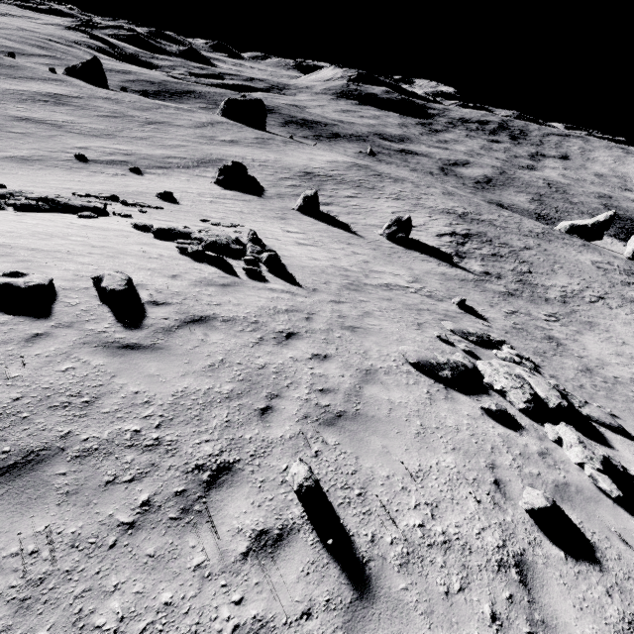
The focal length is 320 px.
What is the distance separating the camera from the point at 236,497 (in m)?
4.01

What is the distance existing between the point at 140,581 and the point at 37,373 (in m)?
3.45

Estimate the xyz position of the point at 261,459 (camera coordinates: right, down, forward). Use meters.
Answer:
(-0.81, 2.06, 4.59)

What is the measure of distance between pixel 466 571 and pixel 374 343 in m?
5.74

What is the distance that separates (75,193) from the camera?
20.2 metres

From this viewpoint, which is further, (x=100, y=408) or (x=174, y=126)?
(x=174, y=126)

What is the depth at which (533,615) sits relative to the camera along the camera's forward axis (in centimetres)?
363

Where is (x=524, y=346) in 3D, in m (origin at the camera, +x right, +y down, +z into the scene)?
(9.09, 1.28, 13.88)

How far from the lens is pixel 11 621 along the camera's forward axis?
260cm

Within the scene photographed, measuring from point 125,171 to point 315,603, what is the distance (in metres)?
40.4

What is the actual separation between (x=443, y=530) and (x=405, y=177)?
6312cm

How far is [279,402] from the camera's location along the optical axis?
571 cm

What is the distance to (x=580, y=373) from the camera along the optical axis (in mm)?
12703

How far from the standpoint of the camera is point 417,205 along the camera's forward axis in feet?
134

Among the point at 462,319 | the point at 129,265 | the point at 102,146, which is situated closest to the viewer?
the point at 129,265

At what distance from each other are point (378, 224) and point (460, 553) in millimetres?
30340

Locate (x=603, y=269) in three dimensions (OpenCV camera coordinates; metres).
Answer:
(31.10, -5.10, 34.38)

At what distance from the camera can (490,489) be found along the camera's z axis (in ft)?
17.0

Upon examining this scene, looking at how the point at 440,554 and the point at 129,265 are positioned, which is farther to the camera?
the point at 129,265

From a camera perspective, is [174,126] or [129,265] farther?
[174,126]

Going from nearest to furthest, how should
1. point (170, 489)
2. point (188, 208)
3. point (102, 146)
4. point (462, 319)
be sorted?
point (170, 489) → point (462, 319) → point (188, 208) → point (102, 146)

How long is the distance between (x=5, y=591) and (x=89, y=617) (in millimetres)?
751

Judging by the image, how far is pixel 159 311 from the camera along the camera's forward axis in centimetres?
728
